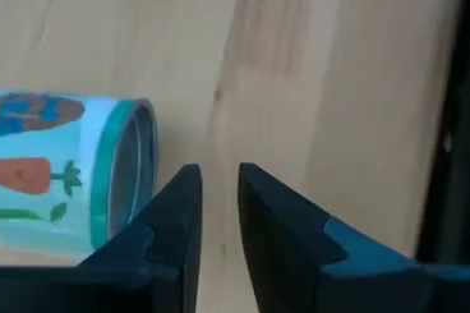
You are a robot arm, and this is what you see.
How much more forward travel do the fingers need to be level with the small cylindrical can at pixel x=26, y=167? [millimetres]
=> 26 millimetres
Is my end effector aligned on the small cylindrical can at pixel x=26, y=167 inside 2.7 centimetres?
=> no
